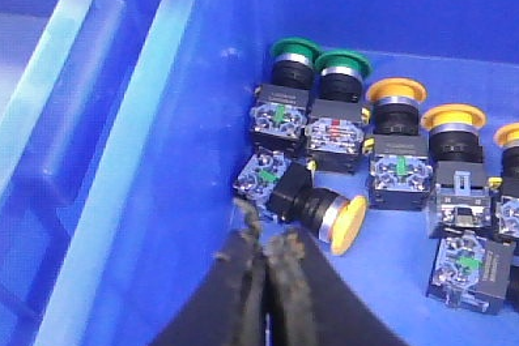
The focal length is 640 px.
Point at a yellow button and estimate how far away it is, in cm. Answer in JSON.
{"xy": [348, 223], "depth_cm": 36.6}
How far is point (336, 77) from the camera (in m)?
0.420
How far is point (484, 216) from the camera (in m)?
0.362
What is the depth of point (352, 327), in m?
0.080
